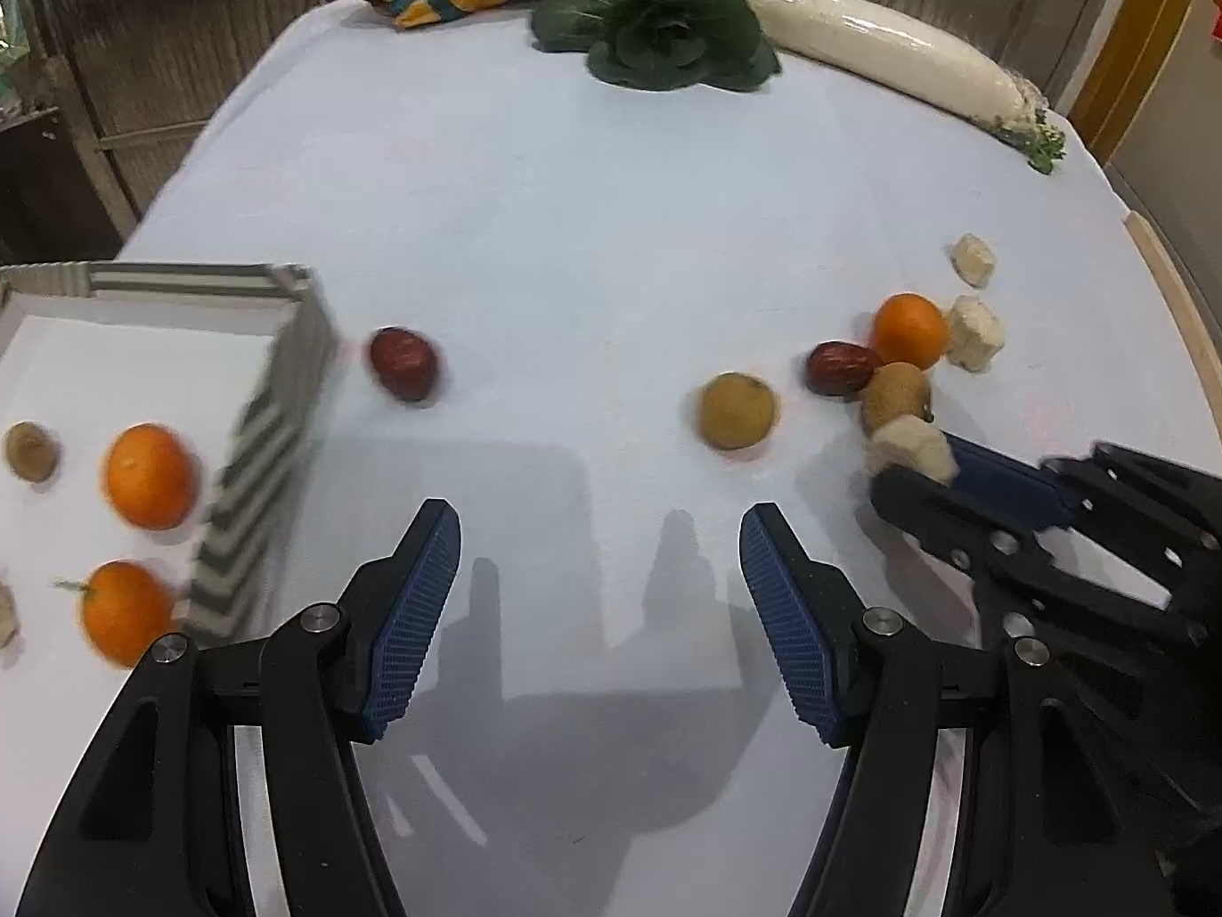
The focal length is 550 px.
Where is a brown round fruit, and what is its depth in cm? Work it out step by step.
Position in the image: (404, 357)
Edges: (385, 389), (420, 336)
Apparent span = sqrt((420 - 385)^2 + (389 - 336)^2) = 64 px
Real span ≈ 2.0 cm
Depth = focal length * real span / apparent span = 550 * 2.0 / 64 = 17.2 cm
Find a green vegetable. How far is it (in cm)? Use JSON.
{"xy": [647, 31], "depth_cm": 30.3}
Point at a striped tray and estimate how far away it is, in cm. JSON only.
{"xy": [250, 486], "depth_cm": 12.8}
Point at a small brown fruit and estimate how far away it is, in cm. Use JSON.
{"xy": [899, 389], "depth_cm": 16.3}
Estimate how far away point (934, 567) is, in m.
0.155
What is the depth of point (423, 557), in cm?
9.6
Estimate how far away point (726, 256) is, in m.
0.225
